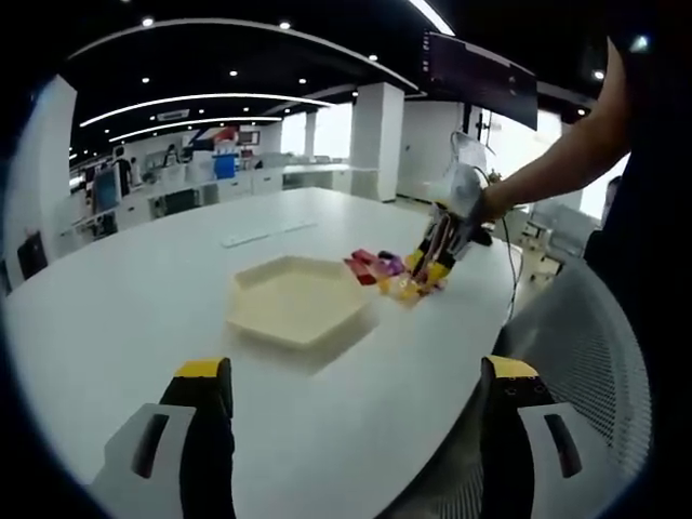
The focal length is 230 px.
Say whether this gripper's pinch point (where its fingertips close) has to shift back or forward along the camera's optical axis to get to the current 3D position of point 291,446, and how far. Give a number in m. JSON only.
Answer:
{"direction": "forward", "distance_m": 0.026}

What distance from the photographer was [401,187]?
5050mm

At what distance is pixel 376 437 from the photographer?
16.6cm

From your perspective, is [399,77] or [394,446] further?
[399,77]

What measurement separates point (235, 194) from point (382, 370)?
8.095ft

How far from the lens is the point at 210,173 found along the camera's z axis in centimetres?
202.4

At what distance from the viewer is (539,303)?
0.861 feet

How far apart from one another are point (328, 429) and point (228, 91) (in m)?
6.032

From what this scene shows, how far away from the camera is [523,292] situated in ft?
5.717

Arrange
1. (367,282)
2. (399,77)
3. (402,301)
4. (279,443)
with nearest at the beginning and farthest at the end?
1. (279,443)
2. (402,301)
3. (367,282)
4. (399,77)

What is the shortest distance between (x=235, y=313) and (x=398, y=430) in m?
0.249

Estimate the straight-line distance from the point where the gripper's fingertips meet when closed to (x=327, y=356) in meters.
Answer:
0.151

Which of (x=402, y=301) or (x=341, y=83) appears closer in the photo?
(x=402, y=301)

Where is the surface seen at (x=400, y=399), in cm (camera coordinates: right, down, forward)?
(4.9, 14.5, 20.6)

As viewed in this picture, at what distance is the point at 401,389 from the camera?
0.218 meters

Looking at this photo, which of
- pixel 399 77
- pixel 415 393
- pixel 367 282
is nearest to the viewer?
pixel 415 393

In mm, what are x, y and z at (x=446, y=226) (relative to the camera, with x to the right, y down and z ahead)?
(155, -60, 361)

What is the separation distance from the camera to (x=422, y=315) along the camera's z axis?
33.9cm

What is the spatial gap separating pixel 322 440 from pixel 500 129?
485.8 centimetres

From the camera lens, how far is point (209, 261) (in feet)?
1.468

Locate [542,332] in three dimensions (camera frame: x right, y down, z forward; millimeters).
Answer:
(249, 94, 215)

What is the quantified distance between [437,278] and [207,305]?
38.4 cm

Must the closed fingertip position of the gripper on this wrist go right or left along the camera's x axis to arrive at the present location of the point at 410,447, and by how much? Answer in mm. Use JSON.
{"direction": "right", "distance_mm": 54}

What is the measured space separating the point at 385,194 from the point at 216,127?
5.351 m

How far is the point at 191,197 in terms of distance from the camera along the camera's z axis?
244.1 centimetres

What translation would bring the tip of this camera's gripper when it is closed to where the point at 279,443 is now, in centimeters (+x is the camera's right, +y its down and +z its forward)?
(-6.5, 11.4, 2.5)

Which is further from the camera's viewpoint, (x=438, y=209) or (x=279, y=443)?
(x=438, y=209)
